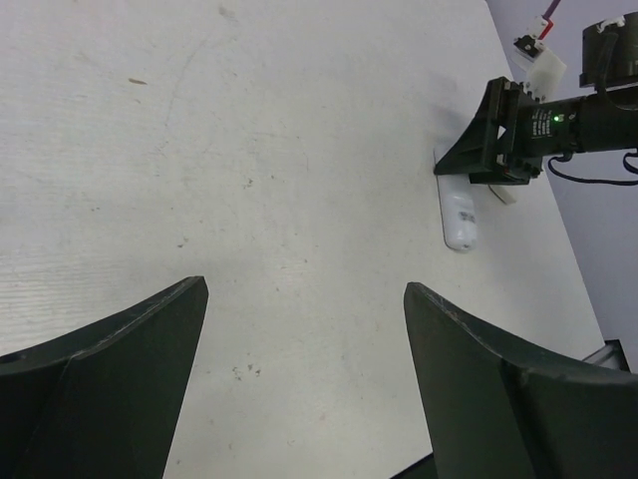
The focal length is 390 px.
Q: How far is the spot at pixel column 392, row 92 from where the picture was taken? [centimeters] A rough figure will do.
A: 50 cm, roughly.
Q: What is the depth value of the spot at pixel column 487, row 450? [centimeters] A rough figure will do.
A: Its depth is about 8 cm.
Q: What's the length of the vector from the spot at pixel column 75, row 279 to the spot at pixel column 338, row 75? [centimeters] A rough figure will do.
A: roughly 34 cm
Q: Seen from the camera, which is farther off, the spot at pixel column 636, row 271 or the spot at pixel column 624, row 141?
A: My answer is the spot at pixel column 636, row 271.
Q: The spot at pixel column 392, row 92 from the spot at pixel column 487, row 450, distance? [centimeters] A rough figure will do.
A: I'd say 48 cm.
Q: What depth would a depth sensor at the camera report for the spot at pixel column 75, row 279? [centimeters] A rough figure will do.
A: Maybe 24 cm.
Q: what depth is the spot at pixel column 480, row 337 at
[centimeters] A rough figure will do.
A: The camera is 9 cm from the spot at pixel column 480, row 337.
